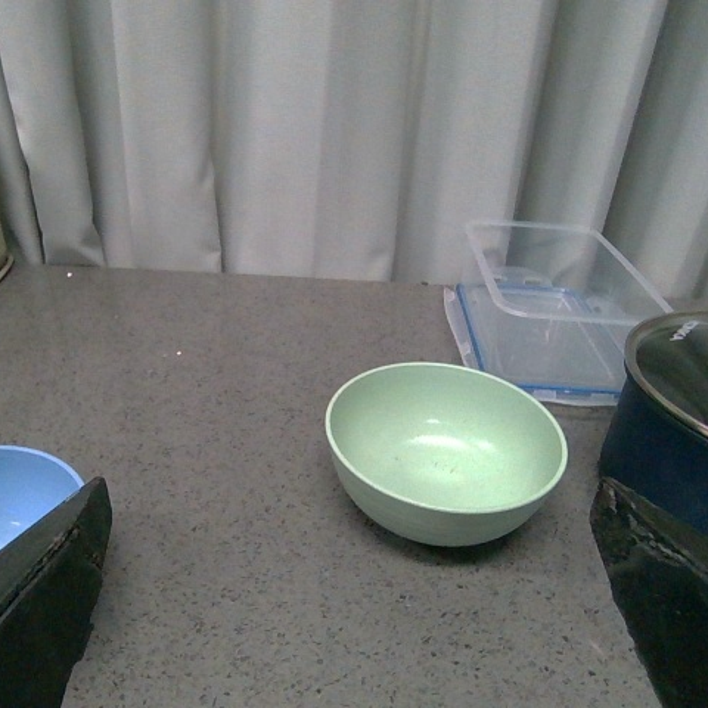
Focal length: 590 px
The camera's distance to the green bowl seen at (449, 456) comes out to thirty-nine centimetres.
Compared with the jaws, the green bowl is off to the right.
